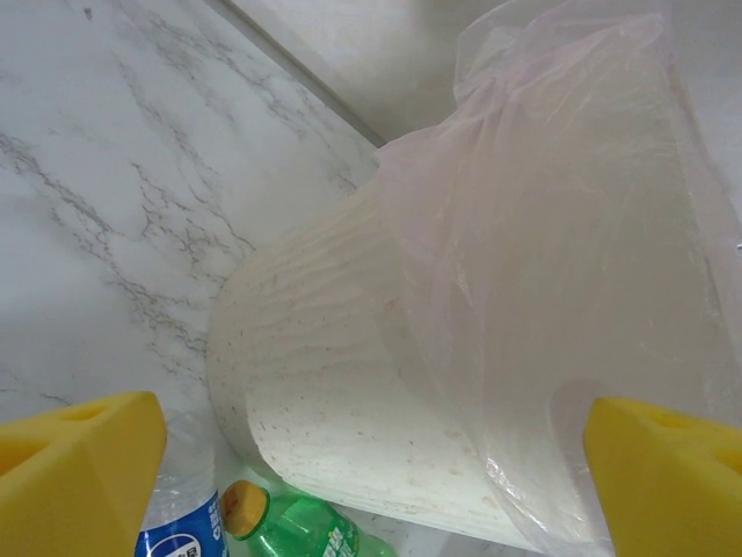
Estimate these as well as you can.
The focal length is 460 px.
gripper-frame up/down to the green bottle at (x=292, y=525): down 8.5 inches
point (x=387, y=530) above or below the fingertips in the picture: below
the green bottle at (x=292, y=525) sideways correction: left 2.1 inches
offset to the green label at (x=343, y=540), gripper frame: left 0.8 inches; down 9.2 inches; forward 4.3 inches
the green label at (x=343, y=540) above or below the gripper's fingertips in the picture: below
